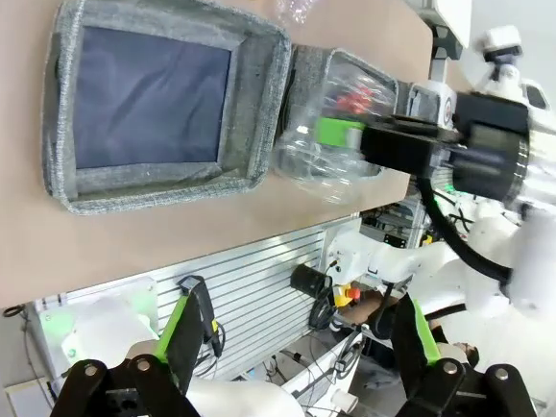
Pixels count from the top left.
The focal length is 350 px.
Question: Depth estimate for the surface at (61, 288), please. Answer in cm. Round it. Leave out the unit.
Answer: 36

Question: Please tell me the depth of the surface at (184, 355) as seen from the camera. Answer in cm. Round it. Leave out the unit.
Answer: 12

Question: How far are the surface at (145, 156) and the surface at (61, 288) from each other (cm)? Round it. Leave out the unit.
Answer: 19

